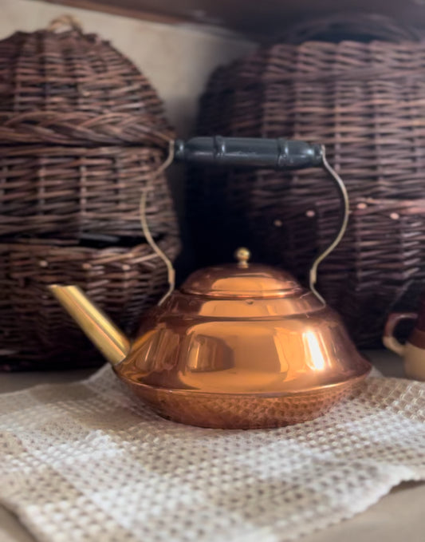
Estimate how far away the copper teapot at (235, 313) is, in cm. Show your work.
Endpoints: (48, 287), (369, 371)
Physical size ≈ 28.5 cm
Apparent size = √((369 − 48)² + (371 − 287)²) = 332 px
Focal length ≈ 540 px
Depth = focal length × physical size ÷ apparent size = 540 × 28.5 ÷ 332 = 46.4 cm
